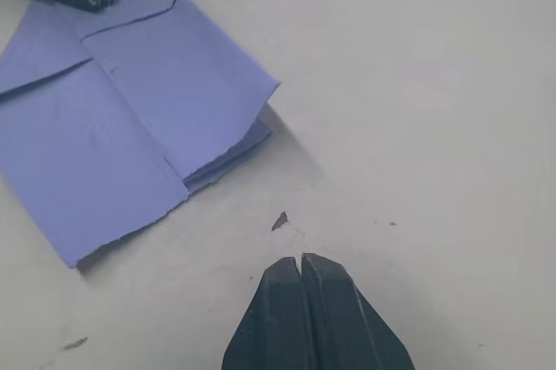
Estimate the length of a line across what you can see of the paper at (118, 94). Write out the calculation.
True size ≈ 8.7 cm
Edge pixels: (3, 174), (216, 27)
Size in the image = sqrt((216 - 3)^2 + (174 - 27)^2) = 259 px
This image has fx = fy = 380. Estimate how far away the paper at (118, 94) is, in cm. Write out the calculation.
Depth = focal length * true size / size in the image = 380 * 8.7 / 259 = 12.8 cm
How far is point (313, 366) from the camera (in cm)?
6.2
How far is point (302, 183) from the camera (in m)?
0.125
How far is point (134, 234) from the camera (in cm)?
11.8
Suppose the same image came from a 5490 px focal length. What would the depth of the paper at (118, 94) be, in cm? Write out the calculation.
Depth = focal length * true size / size in the image = 5490 * 8.7 / 259 = 184.4 cm
